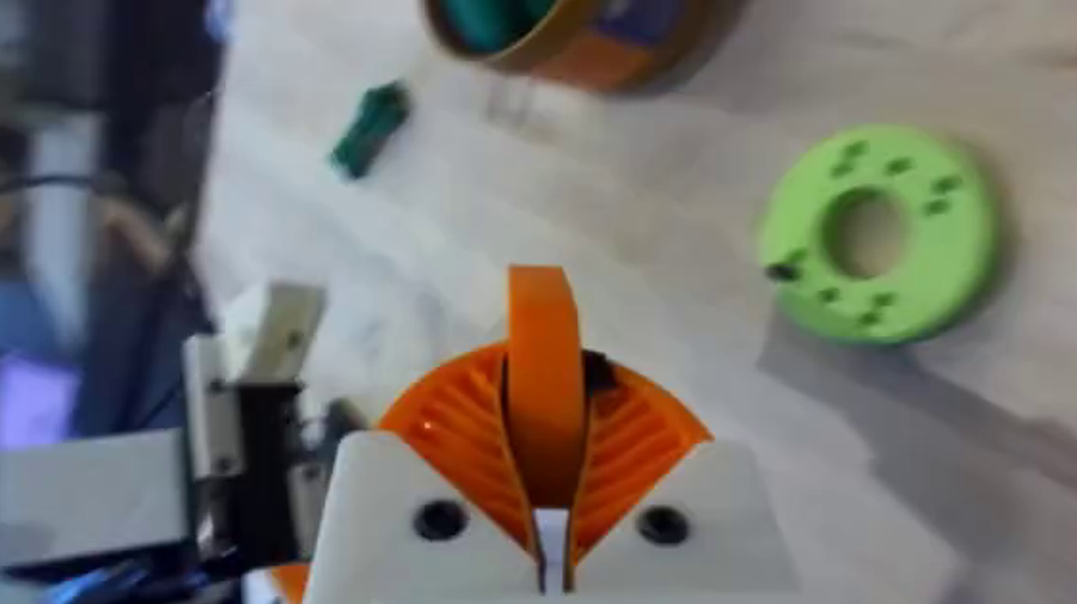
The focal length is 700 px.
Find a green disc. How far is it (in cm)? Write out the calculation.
Position in the image: (882, 161)
Endpoints: (764, 221), (996, 247)
Apparent span = sqrt((996 - 764)**2 + (247 - 221)**2) = 233 px
True span ~ 8.9 cm
Distance from the camera = focal length * true span / apparent span = 700 * 8.9 / 233 = 26.7 cm
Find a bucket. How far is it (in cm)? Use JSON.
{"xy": [601, 44], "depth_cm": 32.7}
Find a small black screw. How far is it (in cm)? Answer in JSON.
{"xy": [660, 522], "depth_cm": 13.4}
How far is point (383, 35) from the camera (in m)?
0.588
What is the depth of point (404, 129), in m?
0.563
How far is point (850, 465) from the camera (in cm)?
29.8
